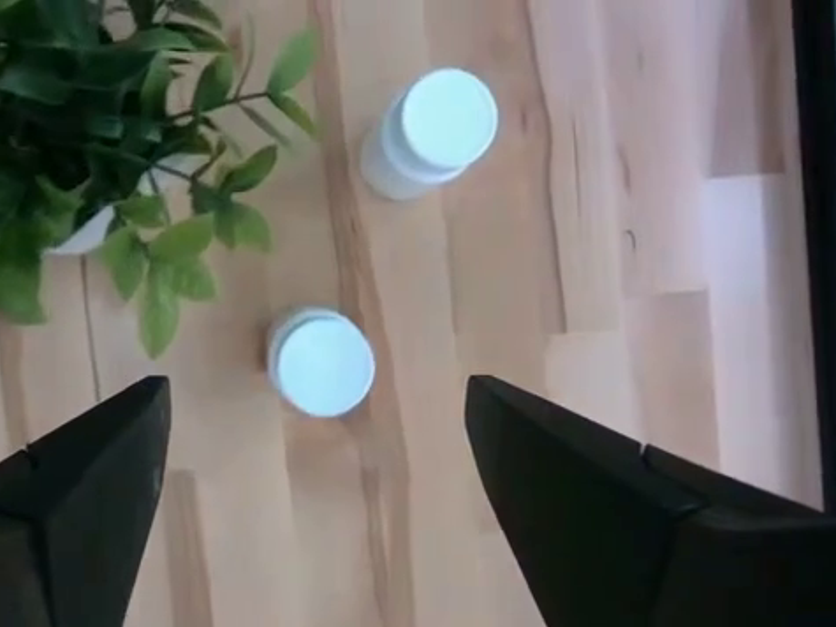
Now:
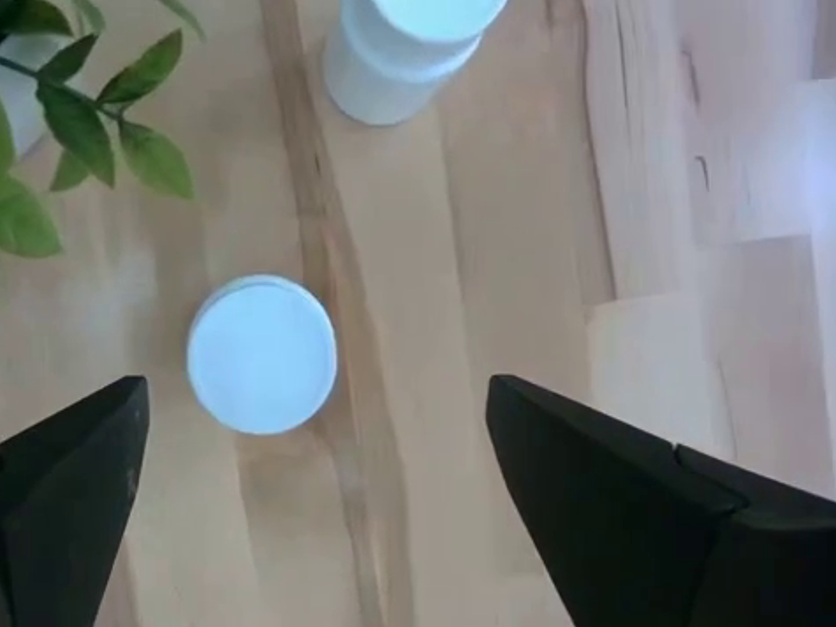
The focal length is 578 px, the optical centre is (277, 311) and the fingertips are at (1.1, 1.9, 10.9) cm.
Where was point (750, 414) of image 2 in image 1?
[662, 419]
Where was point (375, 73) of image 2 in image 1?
[401, 173]
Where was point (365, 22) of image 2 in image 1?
[397, 144]
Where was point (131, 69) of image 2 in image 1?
[239, 169]
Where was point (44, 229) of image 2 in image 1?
[206, 282]
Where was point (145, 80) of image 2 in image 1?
[251, 178]
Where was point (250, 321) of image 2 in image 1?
[321, 342]
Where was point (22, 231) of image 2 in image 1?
[192, 283]
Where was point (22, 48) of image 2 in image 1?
[181, 161]
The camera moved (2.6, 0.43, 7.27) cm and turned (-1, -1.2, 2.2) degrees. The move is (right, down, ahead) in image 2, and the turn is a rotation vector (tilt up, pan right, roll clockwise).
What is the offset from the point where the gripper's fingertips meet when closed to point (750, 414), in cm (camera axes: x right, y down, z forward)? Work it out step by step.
In image 1: (662, 419)
Lens distortion: small
Corrected for the turn = (662, 419) rotated by (1, 1.2, -2.2) degrees = (682, 395)
Parallax in x = 682 − 750 = -68 px
Pixels from centre = 682 − 277 = 405 px
Depth = (focal length × move right − pixels from centre × move ahead) / parallax = (578 × 2.6 − 405 × 7.27) / (-68) = (1502.8 − 2944.35) / (-68) = -1441.55 / (-68) = 21.2 cm
Right of the camera ≈ 17.6 cm
Down from the camera ≈ 3.8 cm
Offset = (right, down, depth) − fingertips = (17.6, 3.8, 21.2) − (1.1, 1.9, 10.9) = (16.5, 1.9, 10.3) cm
Between the fingers? no
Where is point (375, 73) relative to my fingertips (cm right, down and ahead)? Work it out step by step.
In image 1: (401, 173)
Lens distortion: small
Corrected for the turn = (401, 173) rotated by (1, 1.2, -2.2) degrees = (409, 157)
Parallax in y = 157 − 73 = 84 px
Pixels from centre = 157 − 311 = -154 px
Depth = (focal length × move down − pixels from centre × move ahead) / parallax = (578 × 0.43 − (-154) × 7.27) / 84 = (248.54 − (-1119.58)) / 84 = 1368.12 / 84 = 16.3 cm
Right of the camera = (x − centre x) × depth / focal length = (375 − 277) × 16.3 / 578 = 2.8 cm
Down from the camera = (y − centre y) × depth / focal length = (73 − 311) × 16.3 / 578 = -6.7 cm
Offset = (right, down, depth) − fingertips = (2.8, -6.7, 16.3) − (1.1, 1.9, 10.9) = (1.7, -8.6, 5.4) cm
Between the fingers? no
